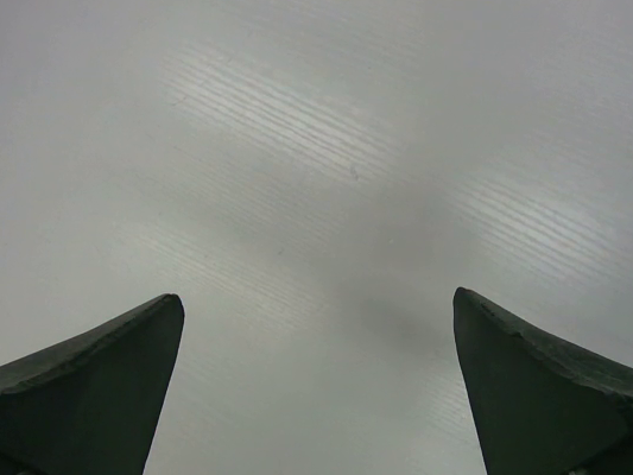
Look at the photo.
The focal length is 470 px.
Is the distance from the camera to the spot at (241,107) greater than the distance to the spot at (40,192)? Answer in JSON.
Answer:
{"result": false}
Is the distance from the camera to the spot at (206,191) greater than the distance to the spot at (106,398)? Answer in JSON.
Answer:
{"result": true}
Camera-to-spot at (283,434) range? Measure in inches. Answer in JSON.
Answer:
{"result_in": 12}
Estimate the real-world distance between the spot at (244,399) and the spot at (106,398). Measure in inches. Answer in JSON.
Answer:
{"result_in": 8}
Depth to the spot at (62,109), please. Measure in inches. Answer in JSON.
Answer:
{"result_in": 13}
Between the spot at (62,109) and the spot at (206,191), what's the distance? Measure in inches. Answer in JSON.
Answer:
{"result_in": 5}
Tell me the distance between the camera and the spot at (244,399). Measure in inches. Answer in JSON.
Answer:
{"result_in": 12}
